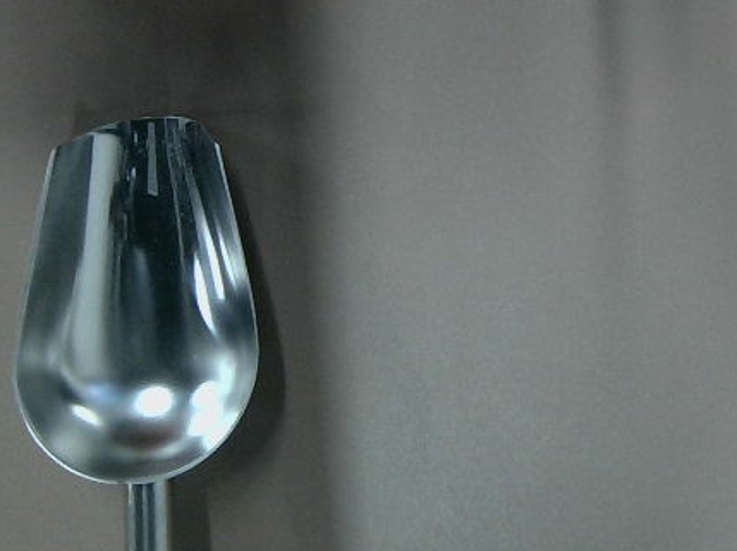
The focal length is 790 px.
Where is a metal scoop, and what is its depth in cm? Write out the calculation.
Pixel: (138, 349)
Edge pixels: (18, 351), (256, 351)
Size in the image = 256 - 18 = 238 px
Real size ≈ 9.1 cm
Depth = focal length · real size / size in the image = 790 · 9.1 / 238 = 30.2 cm
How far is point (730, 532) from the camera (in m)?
0.368
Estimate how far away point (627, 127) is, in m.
0.354
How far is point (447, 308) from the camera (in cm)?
35.7
